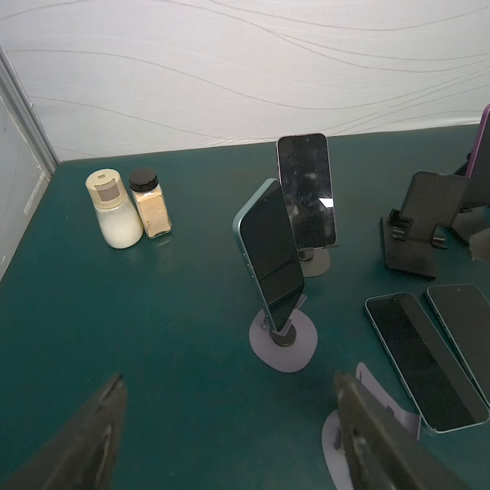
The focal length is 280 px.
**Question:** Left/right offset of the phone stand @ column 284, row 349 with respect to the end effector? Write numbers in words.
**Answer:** Seventy-two millimetres to the right.

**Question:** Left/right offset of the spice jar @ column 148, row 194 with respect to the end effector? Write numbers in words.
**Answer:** One hundred seventeen millimetres to the left.

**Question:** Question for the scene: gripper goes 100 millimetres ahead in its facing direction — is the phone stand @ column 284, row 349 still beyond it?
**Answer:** Yes.

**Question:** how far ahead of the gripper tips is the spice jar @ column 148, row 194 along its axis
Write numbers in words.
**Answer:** Three hundred thirty-eight millimetres.

